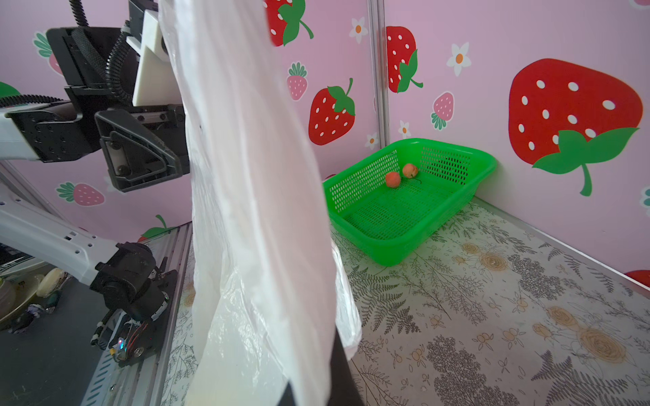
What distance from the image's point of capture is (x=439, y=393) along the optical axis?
0.289 metres

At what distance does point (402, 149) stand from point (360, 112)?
22.9cm

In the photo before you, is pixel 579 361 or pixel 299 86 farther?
pixel 299 86

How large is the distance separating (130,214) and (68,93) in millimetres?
554

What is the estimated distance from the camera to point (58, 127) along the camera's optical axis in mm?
248

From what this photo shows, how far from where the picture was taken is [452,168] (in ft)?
1.946

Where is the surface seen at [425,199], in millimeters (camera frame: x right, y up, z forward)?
(266, -6, 584)

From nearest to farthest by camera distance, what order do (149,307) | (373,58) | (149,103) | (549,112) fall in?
(149,103)
(549,112)
(149,307)
(373,58)

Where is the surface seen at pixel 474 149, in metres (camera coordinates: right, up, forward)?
(0.363, 0.108, 0.540)

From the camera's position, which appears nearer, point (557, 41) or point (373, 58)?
point (557, 41)

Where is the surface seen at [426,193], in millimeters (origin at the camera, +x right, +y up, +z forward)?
(278, 9, 602)

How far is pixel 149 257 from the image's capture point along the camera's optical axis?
0.453 meters

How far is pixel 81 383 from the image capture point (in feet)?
1.301

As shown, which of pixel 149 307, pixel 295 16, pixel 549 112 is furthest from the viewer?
pixel 295 16

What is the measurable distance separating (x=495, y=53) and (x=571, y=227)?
335 mm

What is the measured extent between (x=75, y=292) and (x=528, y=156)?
109.2 centimetres

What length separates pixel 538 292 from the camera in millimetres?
356

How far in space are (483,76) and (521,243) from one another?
1.060 feet

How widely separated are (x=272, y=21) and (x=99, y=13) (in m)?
0.378

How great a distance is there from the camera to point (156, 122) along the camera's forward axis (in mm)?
226

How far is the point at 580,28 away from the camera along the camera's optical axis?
1.075ft

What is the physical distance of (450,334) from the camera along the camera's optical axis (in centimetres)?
33.8

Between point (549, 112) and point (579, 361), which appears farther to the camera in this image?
point (549, 112)
